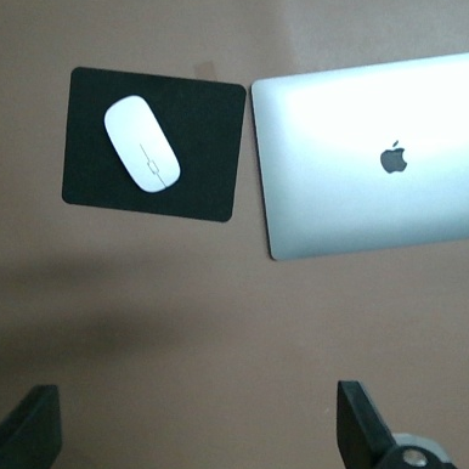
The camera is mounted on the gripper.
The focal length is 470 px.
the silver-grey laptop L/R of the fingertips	Right
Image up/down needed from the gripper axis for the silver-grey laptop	Up
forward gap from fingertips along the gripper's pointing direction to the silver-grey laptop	386 millimeters
